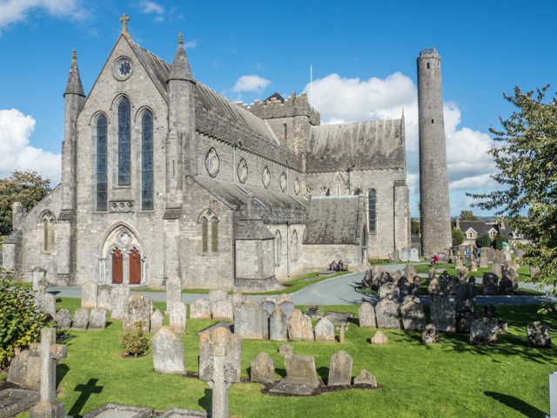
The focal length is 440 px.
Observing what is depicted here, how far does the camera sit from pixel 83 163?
89.6 feet

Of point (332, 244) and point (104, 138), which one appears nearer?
point (104, 138)

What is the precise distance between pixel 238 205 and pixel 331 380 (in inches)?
649

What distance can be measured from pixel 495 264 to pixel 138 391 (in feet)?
87.0

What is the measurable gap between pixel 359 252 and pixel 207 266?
1414cm

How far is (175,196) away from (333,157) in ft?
76.6

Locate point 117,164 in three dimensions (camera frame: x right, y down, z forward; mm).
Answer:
(-9808, -2723, 26734)

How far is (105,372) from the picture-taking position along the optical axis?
36.3 ft

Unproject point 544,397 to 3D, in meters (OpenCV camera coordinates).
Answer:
(5.47, 3.87, 9.05)

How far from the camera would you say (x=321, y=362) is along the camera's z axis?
38.1 ft

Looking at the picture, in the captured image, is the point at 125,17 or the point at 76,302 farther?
the point at 125,17

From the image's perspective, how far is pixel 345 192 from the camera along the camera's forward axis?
1734 inches

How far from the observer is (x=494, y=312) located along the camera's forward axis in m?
15.8

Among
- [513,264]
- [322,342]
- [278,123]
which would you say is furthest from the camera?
[278,123]

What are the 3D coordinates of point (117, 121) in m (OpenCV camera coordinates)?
(-9.86, -5.34, 26.88)

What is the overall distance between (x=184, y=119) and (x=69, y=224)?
9.56 metres

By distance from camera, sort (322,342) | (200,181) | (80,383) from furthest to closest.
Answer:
1. (200,181)
2. (322,342)
3. (80,383)

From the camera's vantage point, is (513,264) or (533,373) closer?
(533,373)

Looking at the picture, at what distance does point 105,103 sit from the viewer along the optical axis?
2702 cm

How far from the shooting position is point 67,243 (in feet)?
87.0

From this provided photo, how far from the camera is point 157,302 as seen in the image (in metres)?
20.3

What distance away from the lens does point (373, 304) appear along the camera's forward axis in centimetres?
2039

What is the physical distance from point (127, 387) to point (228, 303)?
276 inches
